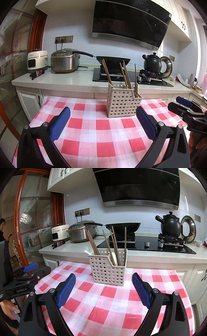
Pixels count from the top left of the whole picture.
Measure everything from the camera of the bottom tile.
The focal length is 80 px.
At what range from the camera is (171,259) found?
32.3 centimetres

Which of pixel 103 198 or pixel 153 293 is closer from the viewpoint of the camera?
pixel 153 293

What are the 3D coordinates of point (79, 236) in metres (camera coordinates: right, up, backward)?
(-0.238, 0.161, -0.736)

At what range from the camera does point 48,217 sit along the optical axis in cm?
94.7

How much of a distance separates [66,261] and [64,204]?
3.501ft

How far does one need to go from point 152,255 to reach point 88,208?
99.4cm

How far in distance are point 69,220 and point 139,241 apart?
42.59 inches

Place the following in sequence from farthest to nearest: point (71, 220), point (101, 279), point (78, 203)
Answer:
point (71, 220), point (78, 203), point (101, 279)

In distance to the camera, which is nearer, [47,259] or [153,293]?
[153,293]

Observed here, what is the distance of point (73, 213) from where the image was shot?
1.06 m

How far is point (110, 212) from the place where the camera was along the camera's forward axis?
0.90m

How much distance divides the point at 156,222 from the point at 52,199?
5.231 feet

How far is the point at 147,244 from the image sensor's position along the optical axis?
450 mm

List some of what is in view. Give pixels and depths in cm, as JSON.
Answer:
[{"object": "chopsticks", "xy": [114, 245], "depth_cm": 35.0}, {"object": "basket", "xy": [107, 271], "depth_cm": 31.7}]

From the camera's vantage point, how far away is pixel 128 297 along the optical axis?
0.863 ft

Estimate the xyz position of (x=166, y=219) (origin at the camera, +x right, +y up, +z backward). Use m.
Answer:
(0.509, 0.281, -0.462)

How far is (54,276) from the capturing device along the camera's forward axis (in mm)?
422

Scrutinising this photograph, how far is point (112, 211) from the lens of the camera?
89.0cm
